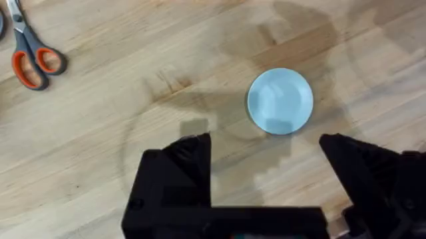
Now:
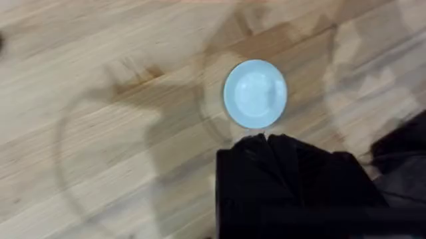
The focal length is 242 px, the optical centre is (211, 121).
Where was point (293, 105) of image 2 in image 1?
[320, 111]
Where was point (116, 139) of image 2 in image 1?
[151, 140]
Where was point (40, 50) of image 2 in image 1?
[94, 67]
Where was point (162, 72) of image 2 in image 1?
[191, 83]
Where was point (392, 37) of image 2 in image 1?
out of view
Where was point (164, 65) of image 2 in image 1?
[192, 76]
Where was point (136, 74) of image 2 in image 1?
[169, 84]
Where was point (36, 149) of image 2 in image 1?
[89, 147]
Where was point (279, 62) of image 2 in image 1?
[305, 69]
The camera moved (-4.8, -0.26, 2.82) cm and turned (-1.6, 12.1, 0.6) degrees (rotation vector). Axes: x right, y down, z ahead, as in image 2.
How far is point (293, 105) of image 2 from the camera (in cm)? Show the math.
In image 1: (320, 111)
Lens distortion: small
Without the rotation = (320, 111) rotated by (1.6, -12.1, -0.6) degrees = (263, 104)
Disparity in x = 263 − 293 = -30 px
Pixels from centre = 263 − 211 = 52 px
Depth = (focal length × move right − pixels from centre × move ahead) / disparity = (242 × (-4.8) − 52 × 2.82) / (-30) = (-1161.6 − 146.64) / (-30) = -1308.24 / (-30) = 43.6 cm
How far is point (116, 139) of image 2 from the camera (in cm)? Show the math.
In image 1: (151, 140)
Lens distortion: small
Without the rotation = (151, 140) rotated by (1.6, -12.1, -0.6) degrees = (93, 135)
Disparity in x = 93 − 116 = -23 px
Pixels from centre = 93 − 211 = -118 px
Depth = (focal length × move right − pixels from centre × move ahead) / disparity = (242 × (-4.8) − (-118) × 2.82) / (-23) = (-1161.6 − (-332.76)) / (-23) = -828.84 / (-23) = 36.0 cm
